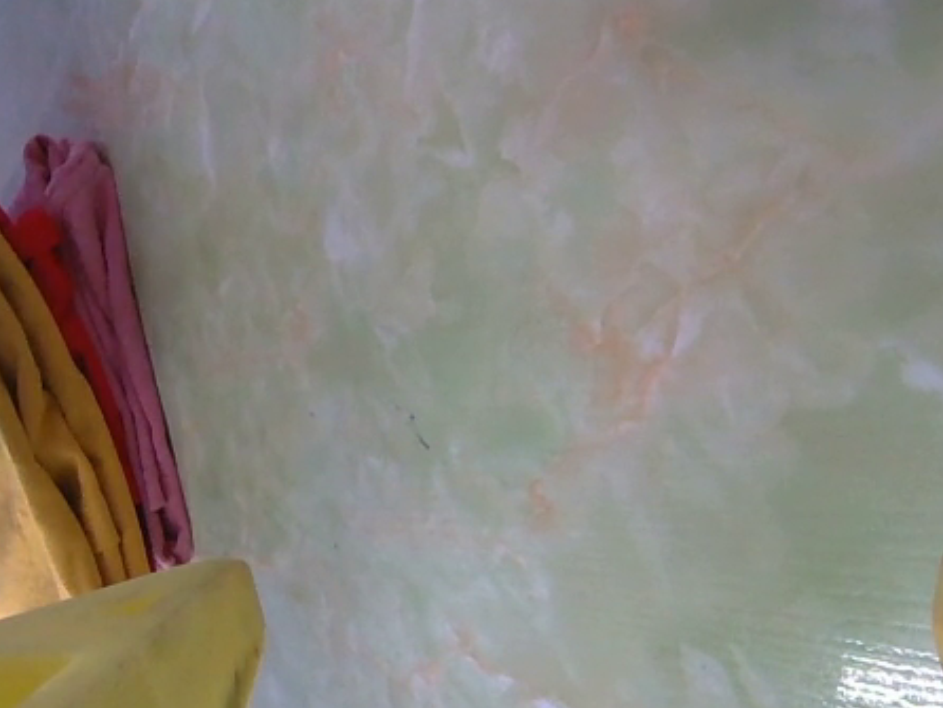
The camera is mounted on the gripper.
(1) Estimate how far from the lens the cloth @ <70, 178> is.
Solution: I'd estimate 0.379 metres.
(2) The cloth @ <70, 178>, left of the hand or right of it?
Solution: Left, as far as I can tell.
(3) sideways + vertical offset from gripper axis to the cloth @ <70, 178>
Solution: You'd move 0.239 metres to the left and 0.048 metres down.
